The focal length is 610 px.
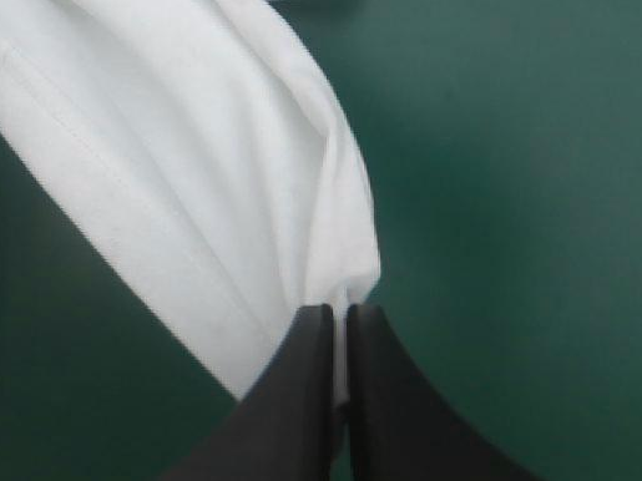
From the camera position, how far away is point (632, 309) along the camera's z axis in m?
0.260

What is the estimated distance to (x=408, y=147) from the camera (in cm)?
26.7

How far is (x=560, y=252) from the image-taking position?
262 mm

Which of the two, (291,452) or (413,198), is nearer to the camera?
(291,452)

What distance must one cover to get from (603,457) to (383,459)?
0.240m

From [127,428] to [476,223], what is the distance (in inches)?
7.78

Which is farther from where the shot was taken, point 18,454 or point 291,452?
point 18,454

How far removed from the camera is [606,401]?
269 mm

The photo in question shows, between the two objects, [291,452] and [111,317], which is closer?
[291,452]

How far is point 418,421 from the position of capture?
8.1 cm

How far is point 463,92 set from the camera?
0.259 meters

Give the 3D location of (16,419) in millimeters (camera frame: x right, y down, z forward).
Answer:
(-156, 91, 330)

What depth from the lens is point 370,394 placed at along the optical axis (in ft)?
0.289

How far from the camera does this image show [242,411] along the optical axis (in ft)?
0.277

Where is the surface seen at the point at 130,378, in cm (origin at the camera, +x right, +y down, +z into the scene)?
(-9.4, 6.7, 31.3)

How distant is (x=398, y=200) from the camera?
272mm

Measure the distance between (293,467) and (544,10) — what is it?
0.233m

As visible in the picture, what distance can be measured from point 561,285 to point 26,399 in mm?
267

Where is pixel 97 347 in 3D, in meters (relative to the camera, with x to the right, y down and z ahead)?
(-0.110, 0.052, 0.314)

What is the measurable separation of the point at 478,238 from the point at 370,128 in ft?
0.220
